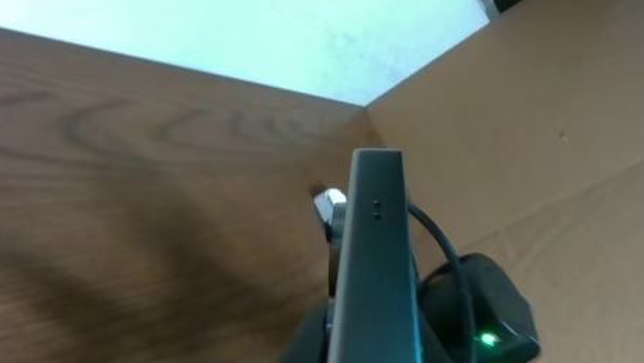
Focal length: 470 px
which nearer the spot at <561, 251> or the spot at <160, 22> - the spot at <160, 22>
the spot at <352, 120> camera range - 1047mm
the spot at <211, 18> z distance from camera - 553mm
range to the spot at <298, 146> - 787mm
the spot at <71, 72> camera range - 473mm
depth of the spot at <636, 212> - 845mm
point-to-point distance the spot at <71, 72>–the spot at <561, 251> - 897mm
